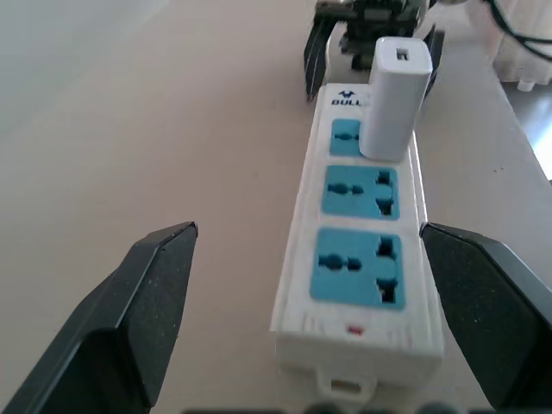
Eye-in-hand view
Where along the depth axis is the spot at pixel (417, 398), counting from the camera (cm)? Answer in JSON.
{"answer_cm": 12.0}
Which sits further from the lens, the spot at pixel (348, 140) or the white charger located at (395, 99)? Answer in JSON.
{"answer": "spot at pixel (348, 140)"}
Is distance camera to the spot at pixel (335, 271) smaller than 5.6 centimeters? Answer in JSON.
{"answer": false}
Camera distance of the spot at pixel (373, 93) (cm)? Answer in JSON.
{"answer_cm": 14.9}
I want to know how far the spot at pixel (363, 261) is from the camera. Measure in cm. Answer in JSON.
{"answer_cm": 12.4}
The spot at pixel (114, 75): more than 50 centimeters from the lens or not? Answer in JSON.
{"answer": false}
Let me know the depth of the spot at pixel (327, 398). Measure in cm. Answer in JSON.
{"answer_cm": 12.4}
